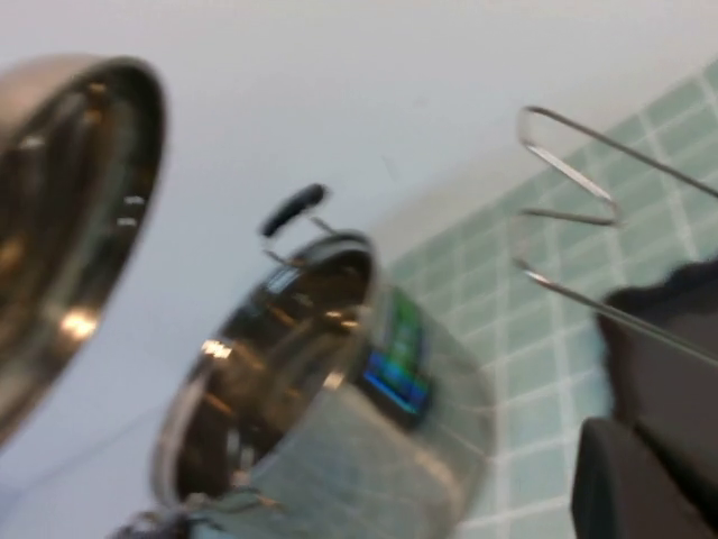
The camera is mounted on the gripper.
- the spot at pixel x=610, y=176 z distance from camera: 52.7 cm
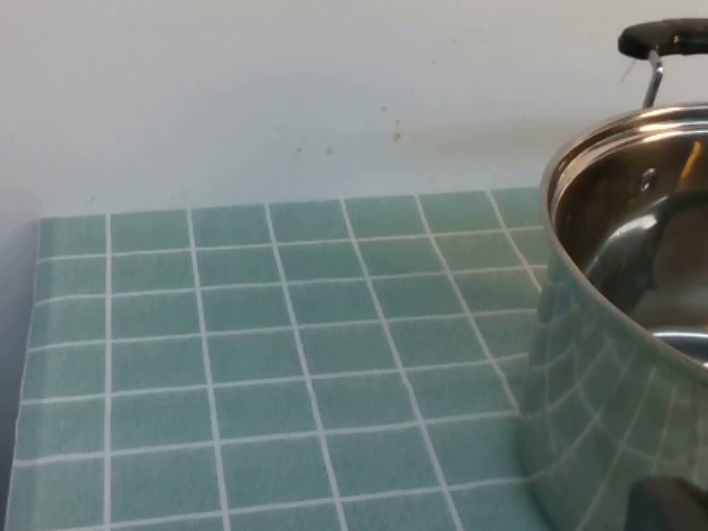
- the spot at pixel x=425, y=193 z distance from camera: 69.1 cm
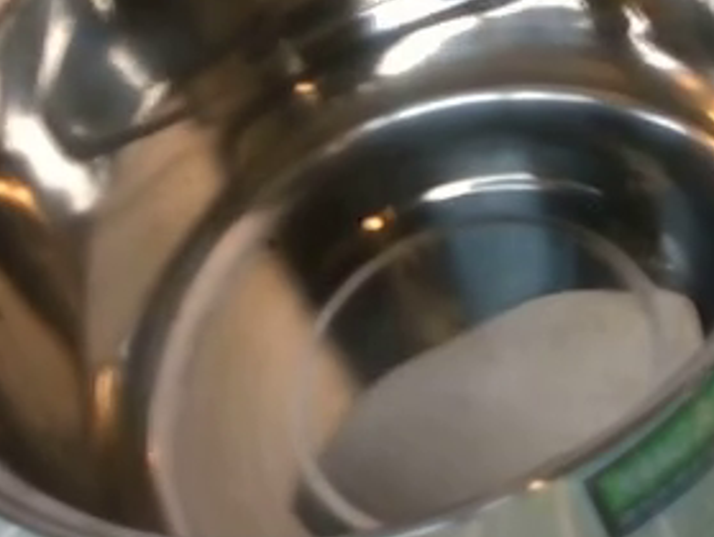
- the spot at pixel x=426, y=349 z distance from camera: 45.9 cm
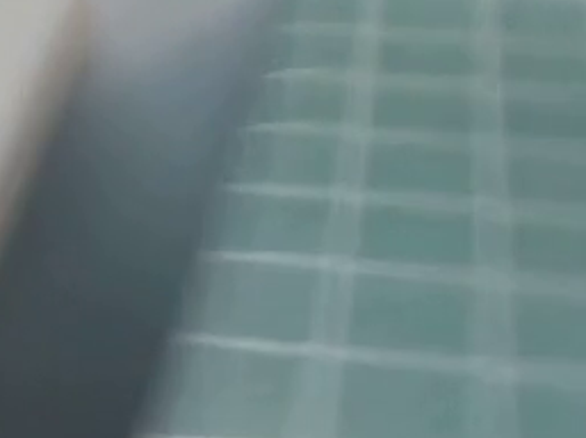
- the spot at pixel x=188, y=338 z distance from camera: 42.5 cm
